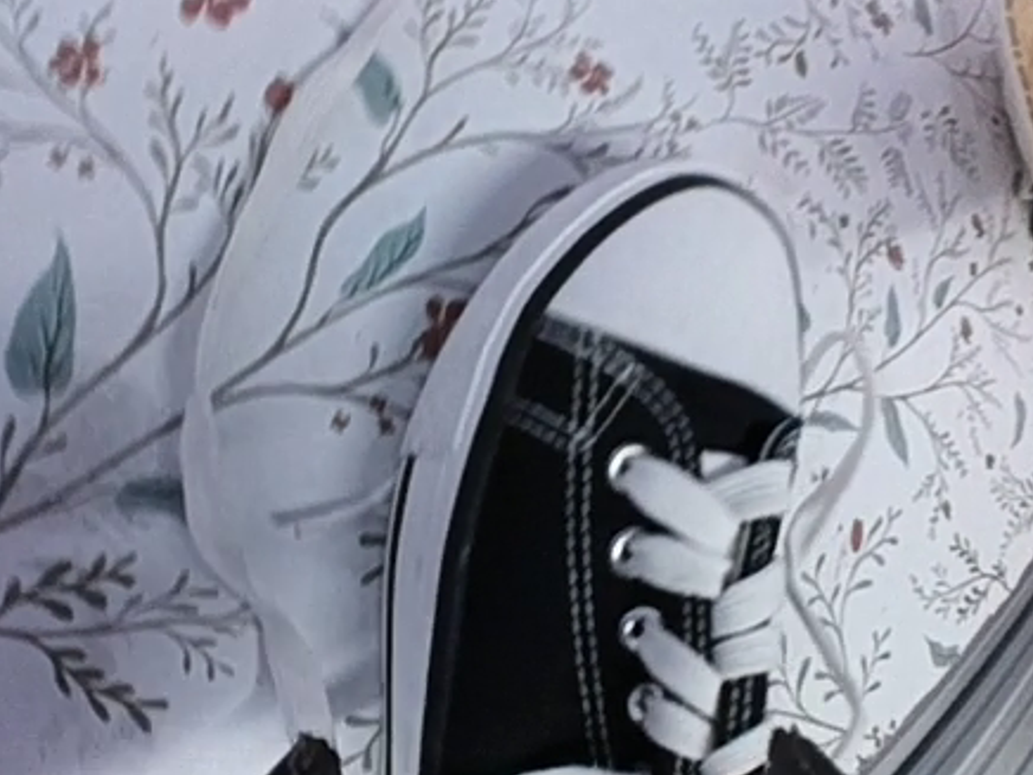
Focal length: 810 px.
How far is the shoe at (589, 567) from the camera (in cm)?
16.0
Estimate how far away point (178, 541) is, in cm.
14.5
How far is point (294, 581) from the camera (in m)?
0.156
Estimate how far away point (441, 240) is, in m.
0.186
